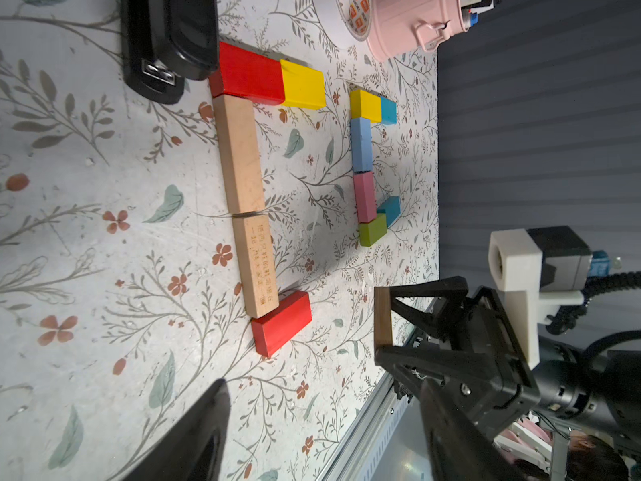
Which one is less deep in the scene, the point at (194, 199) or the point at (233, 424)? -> The point at (194, 199).
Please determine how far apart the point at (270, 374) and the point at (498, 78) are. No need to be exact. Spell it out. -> Thirty inches.
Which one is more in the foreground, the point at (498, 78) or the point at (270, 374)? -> The point at (270, 374).
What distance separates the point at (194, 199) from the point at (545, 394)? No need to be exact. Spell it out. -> Eleven inches.
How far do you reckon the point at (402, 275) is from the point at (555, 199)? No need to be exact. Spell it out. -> Seventeen inches.
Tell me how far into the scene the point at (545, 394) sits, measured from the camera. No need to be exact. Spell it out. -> Seven inches.
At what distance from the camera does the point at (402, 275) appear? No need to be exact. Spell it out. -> Twenty inches.
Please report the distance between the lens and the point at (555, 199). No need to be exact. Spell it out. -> Twenty-four inches.
